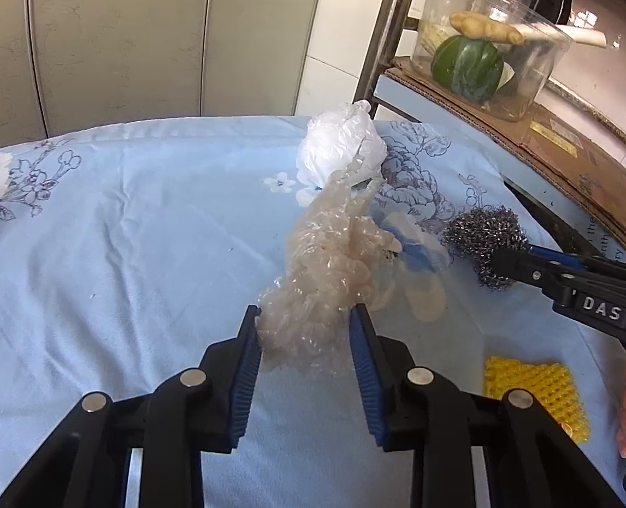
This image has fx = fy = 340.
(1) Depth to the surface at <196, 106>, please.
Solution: 0.757m.
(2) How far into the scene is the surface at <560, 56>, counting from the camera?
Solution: 0.309m.
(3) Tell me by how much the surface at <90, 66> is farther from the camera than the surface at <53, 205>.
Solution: 0.292m.
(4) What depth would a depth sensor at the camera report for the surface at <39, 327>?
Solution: 0.131m.
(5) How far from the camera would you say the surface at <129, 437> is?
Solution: 0.065m.
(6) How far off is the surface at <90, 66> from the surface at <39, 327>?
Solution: 0.601m.
